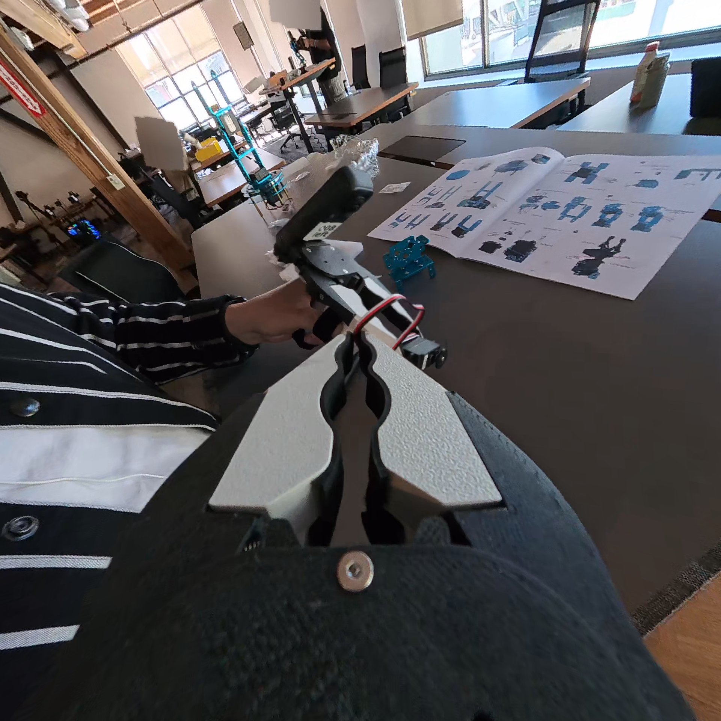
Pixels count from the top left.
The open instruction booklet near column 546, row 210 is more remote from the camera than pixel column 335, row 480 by 0.348 m.
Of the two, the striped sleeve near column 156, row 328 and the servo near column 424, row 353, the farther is the striped sleeve.
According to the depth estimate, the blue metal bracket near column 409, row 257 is 0.414 m from the camera.
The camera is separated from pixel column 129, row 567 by 0.054 m.
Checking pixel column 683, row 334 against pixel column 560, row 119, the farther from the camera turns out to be pixel column 560, row 119.
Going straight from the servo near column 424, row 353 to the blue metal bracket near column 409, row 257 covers 0.188 m.
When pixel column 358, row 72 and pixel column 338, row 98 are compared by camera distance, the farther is pixel column 358, row 72.
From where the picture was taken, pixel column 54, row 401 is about 0.234 m away.
